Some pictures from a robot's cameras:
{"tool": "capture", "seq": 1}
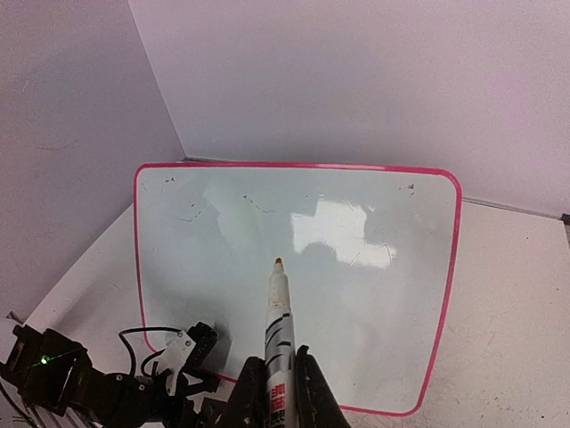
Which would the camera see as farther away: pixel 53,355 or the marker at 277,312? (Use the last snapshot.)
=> Pixel 53,355.
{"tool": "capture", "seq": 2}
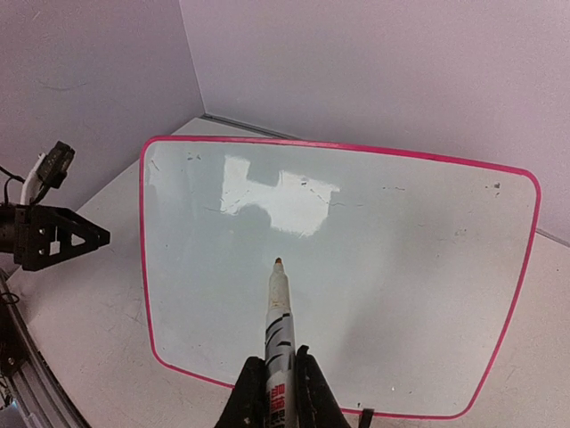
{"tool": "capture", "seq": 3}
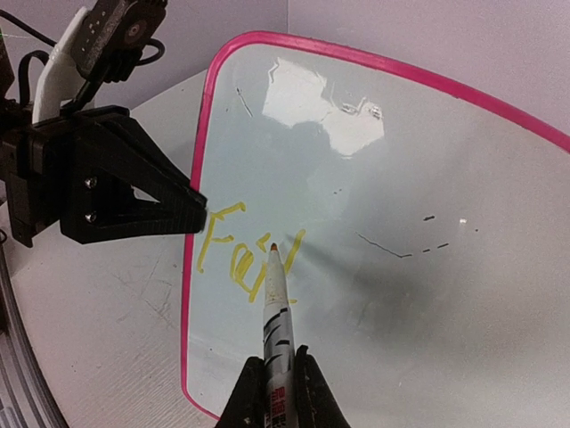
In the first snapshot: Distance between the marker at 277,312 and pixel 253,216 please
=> About 23.4 centimeters.
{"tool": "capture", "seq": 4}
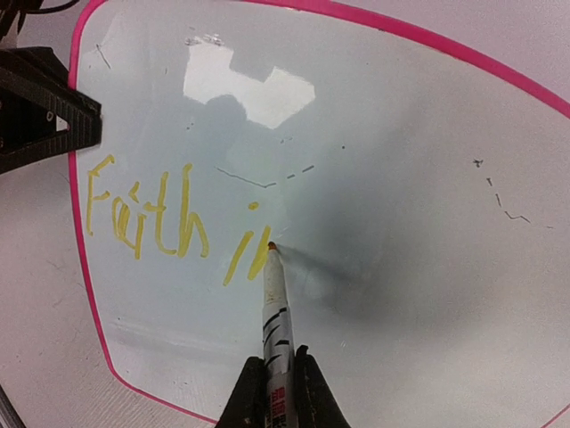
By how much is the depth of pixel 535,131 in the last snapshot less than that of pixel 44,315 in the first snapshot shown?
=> 48.9 centimeters.
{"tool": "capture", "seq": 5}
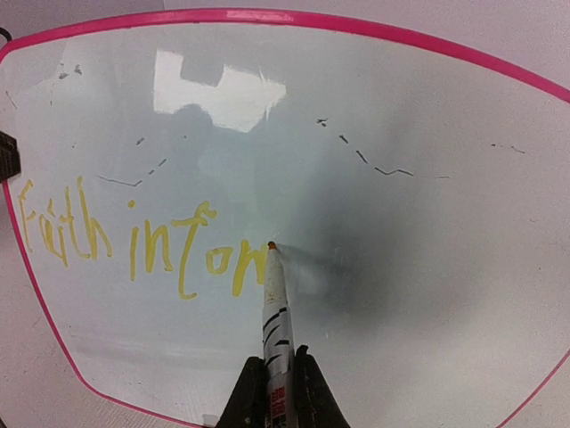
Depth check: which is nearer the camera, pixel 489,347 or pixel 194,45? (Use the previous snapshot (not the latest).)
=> Pixel 194,45.
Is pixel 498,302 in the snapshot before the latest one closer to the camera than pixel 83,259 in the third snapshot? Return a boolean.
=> True
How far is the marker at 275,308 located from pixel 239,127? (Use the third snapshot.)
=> About 7.6 centimeters.
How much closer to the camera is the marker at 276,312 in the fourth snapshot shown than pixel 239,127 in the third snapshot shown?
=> 2.8 centimeters.
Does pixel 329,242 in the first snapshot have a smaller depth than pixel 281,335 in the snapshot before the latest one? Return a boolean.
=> False
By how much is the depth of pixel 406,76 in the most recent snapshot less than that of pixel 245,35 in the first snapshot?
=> 52.0 centimeters.
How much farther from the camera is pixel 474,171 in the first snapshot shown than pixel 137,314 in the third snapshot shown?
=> 24.5 centimeters.
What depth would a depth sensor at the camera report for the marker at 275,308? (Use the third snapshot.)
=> About 10.4 centimeters.
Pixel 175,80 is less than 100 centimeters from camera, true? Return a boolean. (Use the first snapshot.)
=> True
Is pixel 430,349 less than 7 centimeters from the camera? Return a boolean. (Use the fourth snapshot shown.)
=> False
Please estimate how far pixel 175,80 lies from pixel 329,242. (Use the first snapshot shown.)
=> About 76.2 centimeters.
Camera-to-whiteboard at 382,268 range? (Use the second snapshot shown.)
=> About 27.2 centimeters.
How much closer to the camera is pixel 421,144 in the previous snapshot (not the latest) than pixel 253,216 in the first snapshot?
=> 23.3 centimeters.
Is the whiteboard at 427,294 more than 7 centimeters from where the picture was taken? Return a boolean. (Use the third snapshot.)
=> True
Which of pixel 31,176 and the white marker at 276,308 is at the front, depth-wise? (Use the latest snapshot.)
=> The white marker at 276,308.
